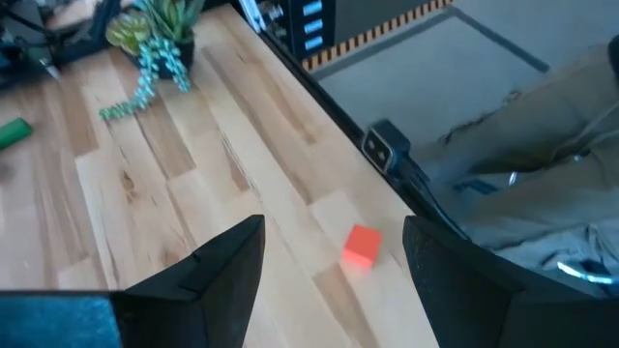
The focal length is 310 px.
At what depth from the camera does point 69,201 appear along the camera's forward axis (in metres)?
0.373

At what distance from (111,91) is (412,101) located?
1.353m

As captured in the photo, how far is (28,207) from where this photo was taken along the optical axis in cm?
37.1

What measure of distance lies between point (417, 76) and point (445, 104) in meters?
0.222

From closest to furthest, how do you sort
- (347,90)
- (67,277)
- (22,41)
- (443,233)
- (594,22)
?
(443,233) < (67,277) < (22,41) < (347,90) < (594,22)

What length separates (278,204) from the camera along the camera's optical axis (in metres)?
0.359

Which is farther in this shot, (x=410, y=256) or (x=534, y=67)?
(x=534, y=67)

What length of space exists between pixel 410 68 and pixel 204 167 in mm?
1528

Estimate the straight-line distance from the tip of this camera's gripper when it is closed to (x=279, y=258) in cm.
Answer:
23.2

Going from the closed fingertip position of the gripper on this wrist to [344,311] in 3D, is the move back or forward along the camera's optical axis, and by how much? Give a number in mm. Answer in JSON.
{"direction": "forward", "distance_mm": 190}

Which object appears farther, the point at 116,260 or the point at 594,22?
the point at 594,22

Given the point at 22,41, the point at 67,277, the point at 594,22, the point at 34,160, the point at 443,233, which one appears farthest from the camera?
the point at 594,22

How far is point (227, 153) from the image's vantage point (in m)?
0.398

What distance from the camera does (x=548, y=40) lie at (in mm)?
1688

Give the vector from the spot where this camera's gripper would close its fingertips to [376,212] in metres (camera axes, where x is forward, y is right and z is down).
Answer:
(0.240, 0.062, 0.021)

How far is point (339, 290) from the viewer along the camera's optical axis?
12.18 inches

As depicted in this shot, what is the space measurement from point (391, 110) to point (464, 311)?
1515mm

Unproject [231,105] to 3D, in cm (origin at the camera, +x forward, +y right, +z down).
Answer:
(43.9, -11.3, -9.9)

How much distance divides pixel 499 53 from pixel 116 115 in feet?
6.214

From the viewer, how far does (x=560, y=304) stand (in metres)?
0.051

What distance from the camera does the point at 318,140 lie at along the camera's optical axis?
0.401 meters

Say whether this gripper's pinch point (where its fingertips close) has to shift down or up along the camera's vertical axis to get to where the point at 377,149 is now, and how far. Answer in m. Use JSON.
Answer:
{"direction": "up", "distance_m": 0.050}

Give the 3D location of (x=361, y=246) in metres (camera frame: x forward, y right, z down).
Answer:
(0.298, 0.047, 0.067)

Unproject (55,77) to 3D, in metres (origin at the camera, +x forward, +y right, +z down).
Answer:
(0.487, -0.403, -0.155)

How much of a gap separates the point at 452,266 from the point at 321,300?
9.77 inches

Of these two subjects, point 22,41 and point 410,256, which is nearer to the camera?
point 410,256

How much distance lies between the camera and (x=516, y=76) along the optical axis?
1596 mm
